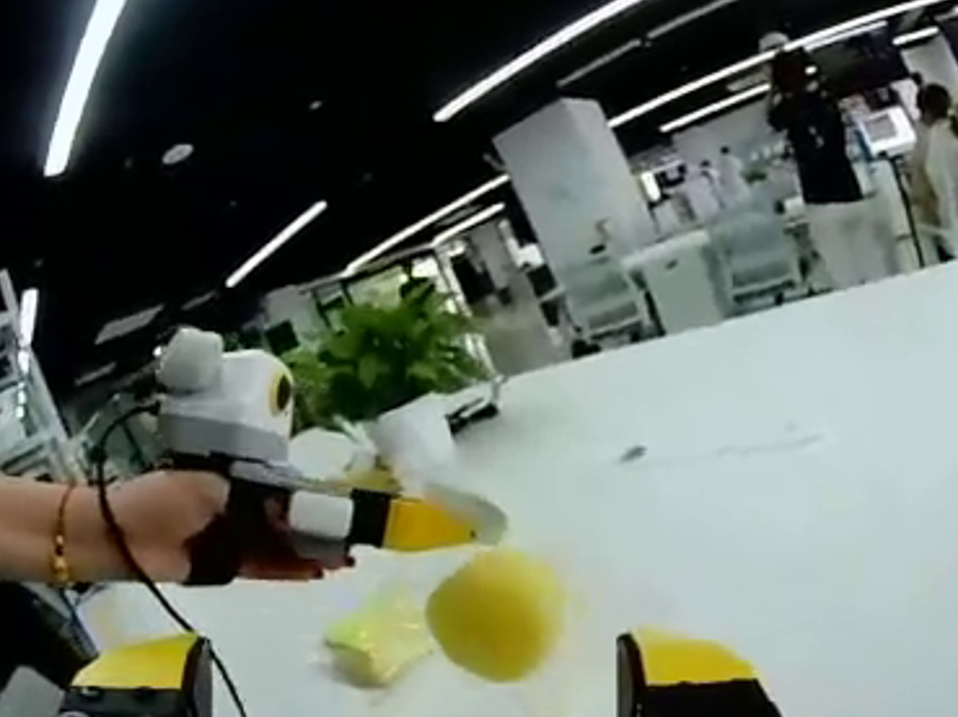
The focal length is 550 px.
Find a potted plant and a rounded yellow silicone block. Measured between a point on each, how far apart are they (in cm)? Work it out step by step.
Potted plant: at (389, 358), depth ≈ 95.1 cm
Rounded yellow silicone block: at (498, 612), depth ≈ 27.0 cm
Difference across the image ≈ 20.6 cm
Depth difference = 95.1 - 27.0 = 68.1 cm
Straight-line distance = √(difference across the image² + depth difference²) = √(20.6² + 68.1²) = 71.1 cm
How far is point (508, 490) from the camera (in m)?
0.743
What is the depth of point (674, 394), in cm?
78.6
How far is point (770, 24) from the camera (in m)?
3.978
